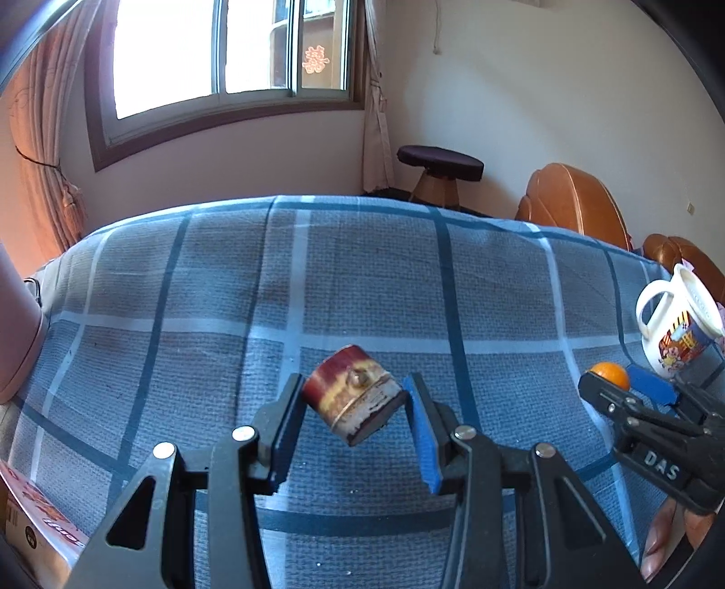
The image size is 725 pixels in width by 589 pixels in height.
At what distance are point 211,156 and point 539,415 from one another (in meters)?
1.266

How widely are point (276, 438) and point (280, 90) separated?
1.639 meters

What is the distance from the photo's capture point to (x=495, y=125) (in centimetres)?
154.5

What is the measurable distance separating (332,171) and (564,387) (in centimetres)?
186.7

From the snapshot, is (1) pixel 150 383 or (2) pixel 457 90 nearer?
(1) pixel 150 383

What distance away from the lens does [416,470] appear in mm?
118

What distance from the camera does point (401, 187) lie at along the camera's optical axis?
2.103m

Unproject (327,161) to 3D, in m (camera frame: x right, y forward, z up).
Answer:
(-0.172, 1.612, 0.969)

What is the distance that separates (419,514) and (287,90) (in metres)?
1.719

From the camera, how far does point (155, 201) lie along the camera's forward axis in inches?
30.64

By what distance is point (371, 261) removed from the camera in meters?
0.183

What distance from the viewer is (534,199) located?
1.342 metres

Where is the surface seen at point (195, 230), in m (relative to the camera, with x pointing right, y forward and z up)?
(-0.125, 0.186, 0.063)

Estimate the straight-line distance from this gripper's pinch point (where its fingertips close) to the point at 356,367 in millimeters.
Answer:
33

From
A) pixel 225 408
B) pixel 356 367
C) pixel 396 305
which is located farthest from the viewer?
pixel 396 305

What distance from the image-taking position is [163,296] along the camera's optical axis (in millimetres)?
166

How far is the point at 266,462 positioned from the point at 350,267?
0.136 meters

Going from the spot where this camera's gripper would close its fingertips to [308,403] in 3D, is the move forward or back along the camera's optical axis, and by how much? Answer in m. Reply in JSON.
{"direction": "back", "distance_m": 0.026}

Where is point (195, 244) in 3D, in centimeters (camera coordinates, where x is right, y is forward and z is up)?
(-12.1, 18.2, 4.9)

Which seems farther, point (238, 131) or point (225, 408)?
point (238, 131)

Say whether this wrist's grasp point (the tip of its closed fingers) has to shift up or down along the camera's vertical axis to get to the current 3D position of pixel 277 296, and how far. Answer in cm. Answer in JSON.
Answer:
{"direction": "up", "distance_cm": 4.3}

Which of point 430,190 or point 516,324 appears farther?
point 430,190

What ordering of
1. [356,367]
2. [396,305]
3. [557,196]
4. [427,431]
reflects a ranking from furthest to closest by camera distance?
[557,196], [396,305], [356,367], [427,431]

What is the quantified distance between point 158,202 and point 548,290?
114.7 cm

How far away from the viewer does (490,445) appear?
0.067 meters

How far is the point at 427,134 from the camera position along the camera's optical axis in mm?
1850

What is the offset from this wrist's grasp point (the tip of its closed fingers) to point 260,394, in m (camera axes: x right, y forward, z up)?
(-0.049, 0.004, -0.010)
